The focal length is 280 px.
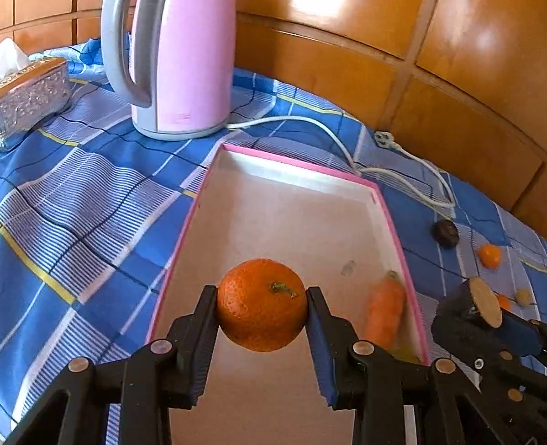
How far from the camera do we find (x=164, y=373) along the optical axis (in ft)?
0.22

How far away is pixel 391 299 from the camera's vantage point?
197 millimetres

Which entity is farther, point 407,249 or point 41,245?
point 407,249

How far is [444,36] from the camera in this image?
0.32 m

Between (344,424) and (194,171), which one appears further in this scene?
(194,171)

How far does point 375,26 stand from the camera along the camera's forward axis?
35.5 cm

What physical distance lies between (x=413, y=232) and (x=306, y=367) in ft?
0.72

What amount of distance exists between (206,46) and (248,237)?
22.0cm

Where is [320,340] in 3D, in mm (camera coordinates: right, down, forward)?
(16, 39, 87)

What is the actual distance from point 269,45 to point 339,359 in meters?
0.49

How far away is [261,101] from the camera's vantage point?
1.521ft

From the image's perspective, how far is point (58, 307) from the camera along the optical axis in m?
0.15

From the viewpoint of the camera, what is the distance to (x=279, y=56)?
1.417 feet

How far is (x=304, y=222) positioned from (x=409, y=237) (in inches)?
5.30

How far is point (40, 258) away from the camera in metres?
0.17

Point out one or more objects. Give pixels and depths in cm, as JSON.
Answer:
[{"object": "tray", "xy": [295, 179], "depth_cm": 30.6}]

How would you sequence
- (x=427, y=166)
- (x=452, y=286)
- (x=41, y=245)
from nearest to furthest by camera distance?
(x=41, y=245), (x=452, y=286), (x=427, y=166)

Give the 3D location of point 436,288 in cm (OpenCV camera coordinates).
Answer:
(17.5, 7.1, 26.0)
